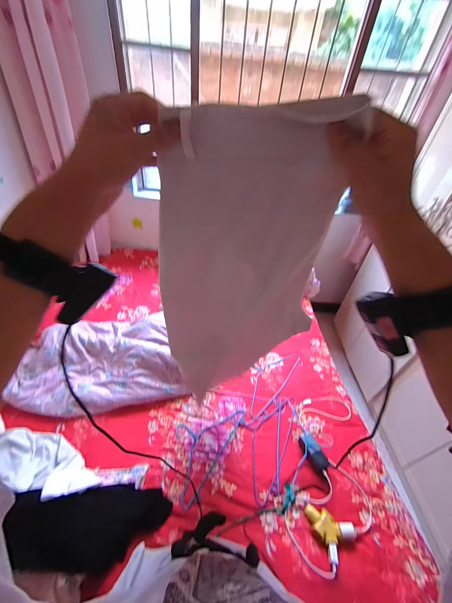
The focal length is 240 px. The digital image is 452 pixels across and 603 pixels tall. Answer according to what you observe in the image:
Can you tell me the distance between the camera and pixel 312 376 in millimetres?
1221

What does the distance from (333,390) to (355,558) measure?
1.867ft

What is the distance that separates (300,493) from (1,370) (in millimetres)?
990

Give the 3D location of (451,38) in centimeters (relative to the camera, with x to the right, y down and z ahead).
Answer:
(108.9, -127.3, 117.9)

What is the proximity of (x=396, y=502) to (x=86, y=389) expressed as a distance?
1229mm

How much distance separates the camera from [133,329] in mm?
1265

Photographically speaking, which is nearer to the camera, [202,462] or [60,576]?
[60,576]

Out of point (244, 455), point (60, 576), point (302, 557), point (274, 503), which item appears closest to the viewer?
point (60, 576)

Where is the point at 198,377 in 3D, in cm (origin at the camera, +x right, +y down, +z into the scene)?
(-8.2, 22.6, 73.3)

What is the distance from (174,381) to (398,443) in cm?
128.8

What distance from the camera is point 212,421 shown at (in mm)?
1021

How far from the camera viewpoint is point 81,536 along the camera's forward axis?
67.7 cm

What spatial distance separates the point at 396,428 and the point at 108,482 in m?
1.46

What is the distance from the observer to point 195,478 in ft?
2.80

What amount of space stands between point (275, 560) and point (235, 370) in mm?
546

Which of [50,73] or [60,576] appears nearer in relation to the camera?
[60,576]

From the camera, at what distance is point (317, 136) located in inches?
10.15

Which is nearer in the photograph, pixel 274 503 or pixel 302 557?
pixel 302 557

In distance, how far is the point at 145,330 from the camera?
122.2cm

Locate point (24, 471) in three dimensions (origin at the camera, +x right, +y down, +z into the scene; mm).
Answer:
(-602, 507, 730)

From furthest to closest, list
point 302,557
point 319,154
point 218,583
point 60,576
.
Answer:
point 302,557 → point 60,576 → point 218,583 → point 319,154

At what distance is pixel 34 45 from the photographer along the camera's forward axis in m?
1.14

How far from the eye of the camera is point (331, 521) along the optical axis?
30.37 inches
